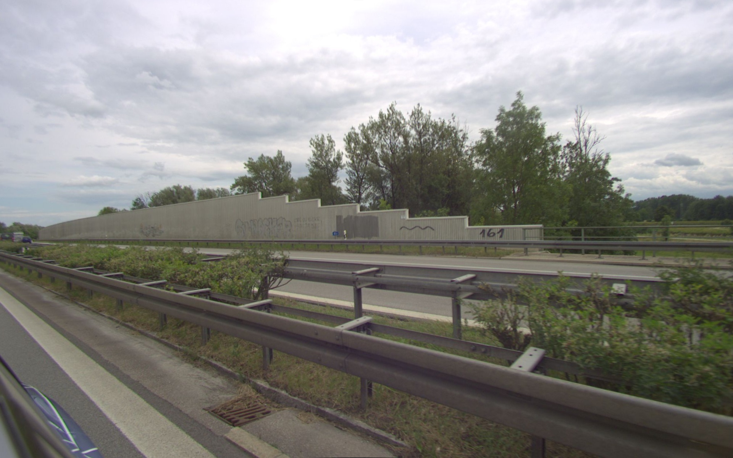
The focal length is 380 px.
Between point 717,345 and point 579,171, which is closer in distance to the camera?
point 717,345

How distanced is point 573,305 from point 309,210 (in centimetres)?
2558

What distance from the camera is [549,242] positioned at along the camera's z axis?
15.1m

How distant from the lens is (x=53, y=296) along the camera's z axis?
31.3 ft

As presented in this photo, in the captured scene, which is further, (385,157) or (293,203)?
(385,157)

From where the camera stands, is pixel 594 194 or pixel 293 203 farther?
pixel 594 194

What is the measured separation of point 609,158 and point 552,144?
37.9 feet

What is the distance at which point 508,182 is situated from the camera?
83.0 feet

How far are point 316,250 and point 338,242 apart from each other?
2.42 metres

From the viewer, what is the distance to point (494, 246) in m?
16.7

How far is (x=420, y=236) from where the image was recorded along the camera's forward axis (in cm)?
2181

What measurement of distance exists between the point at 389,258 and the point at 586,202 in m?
20.6

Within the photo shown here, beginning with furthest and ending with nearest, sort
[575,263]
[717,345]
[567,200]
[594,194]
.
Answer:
[594,194] → [567,200] → [575,263] → [717,345]

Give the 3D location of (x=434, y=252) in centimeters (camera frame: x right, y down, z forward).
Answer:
(376, 121, 1955)

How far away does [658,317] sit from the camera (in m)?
2.24

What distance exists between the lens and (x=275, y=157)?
254ft

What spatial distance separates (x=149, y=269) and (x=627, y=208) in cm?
3263

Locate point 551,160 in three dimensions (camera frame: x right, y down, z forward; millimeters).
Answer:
(12154, -4206, 24352)

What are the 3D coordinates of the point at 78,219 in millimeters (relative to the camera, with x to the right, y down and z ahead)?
(-54871, -1506, 73899)

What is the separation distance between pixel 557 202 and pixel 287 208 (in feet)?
62.8

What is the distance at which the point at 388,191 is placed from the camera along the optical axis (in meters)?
54.9

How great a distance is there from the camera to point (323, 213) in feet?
87.8

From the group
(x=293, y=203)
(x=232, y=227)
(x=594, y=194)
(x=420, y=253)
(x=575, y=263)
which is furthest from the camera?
(x=232, y=227)
